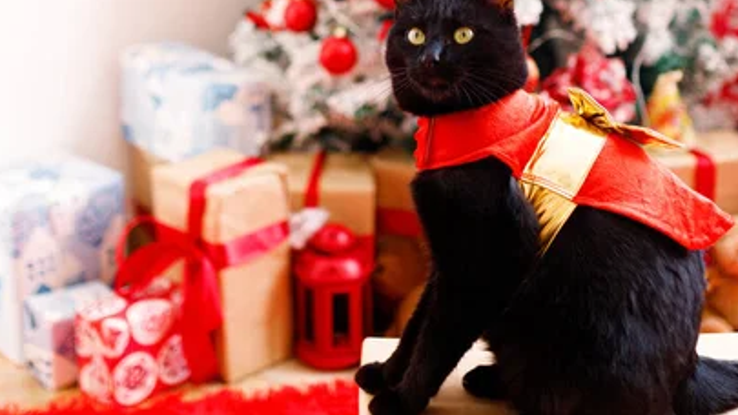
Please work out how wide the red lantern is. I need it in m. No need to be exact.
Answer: approx. 0.1m
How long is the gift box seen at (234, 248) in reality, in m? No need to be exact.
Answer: approx. 0.3m
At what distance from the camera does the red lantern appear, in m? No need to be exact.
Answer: approx. 1.9m
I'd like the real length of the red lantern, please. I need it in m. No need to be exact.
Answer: approx. 0.2m
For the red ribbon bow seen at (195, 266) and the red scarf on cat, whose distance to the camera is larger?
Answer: the red ribbon bow
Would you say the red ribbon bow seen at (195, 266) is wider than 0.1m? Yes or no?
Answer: yes
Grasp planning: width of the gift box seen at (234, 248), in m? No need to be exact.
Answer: approx. 0.2m
